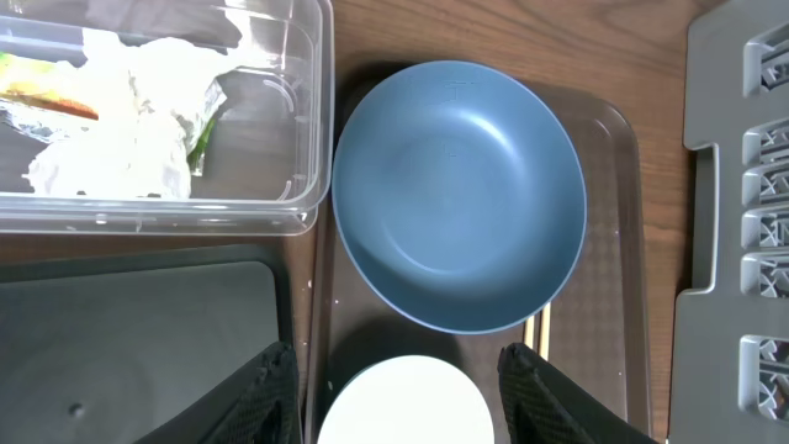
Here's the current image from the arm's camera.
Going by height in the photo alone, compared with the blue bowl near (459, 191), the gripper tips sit lower.
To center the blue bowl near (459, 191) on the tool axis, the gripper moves 51 mm to the right and 54 mm down.
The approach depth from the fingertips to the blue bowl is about 246 mm.
